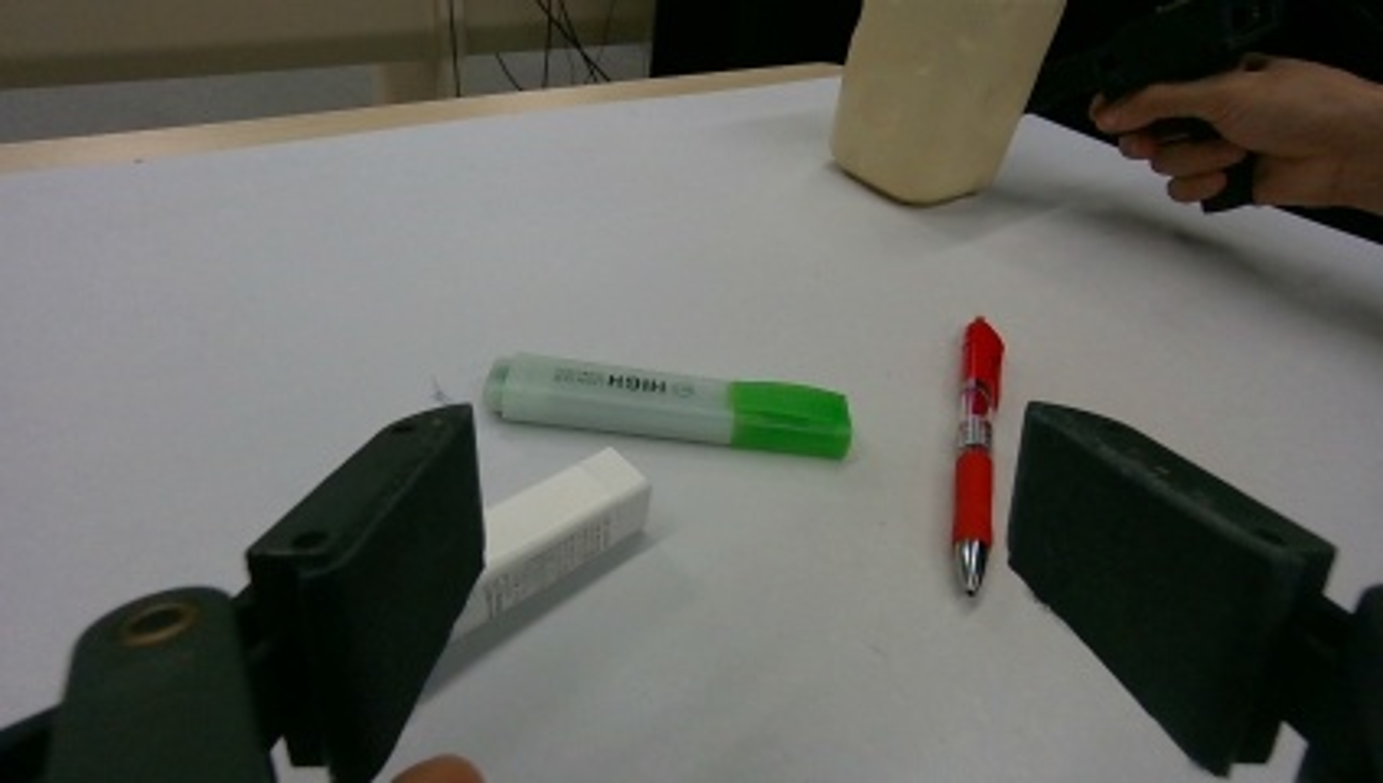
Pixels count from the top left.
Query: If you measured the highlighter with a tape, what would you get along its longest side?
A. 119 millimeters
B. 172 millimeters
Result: A
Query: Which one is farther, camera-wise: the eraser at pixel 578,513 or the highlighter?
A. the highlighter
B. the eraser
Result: A
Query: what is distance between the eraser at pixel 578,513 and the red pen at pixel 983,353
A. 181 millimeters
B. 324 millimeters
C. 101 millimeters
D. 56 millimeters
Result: A
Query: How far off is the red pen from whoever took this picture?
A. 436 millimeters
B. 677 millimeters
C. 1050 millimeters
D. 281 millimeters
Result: D
